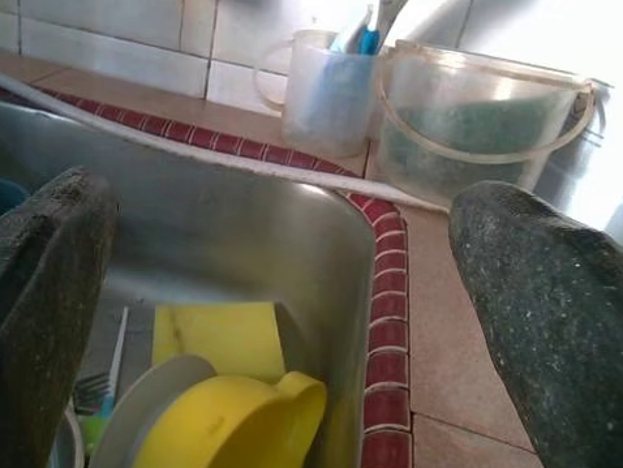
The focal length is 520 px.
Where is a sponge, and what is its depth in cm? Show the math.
Position in the image: (219, 338)
Edge pixels: (154, 334), (280, 343)
Apparent span = √((280 - 154)² + (343 - 334)²) = 126 px
Real span ≈ 9.5 cm
Depth = focal length · real span / apparent span = 520 · 9.5 / 126 = 39.2 cm
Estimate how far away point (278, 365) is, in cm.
37.7
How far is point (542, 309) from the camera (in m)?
0.073
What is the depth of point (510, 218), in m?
0.084
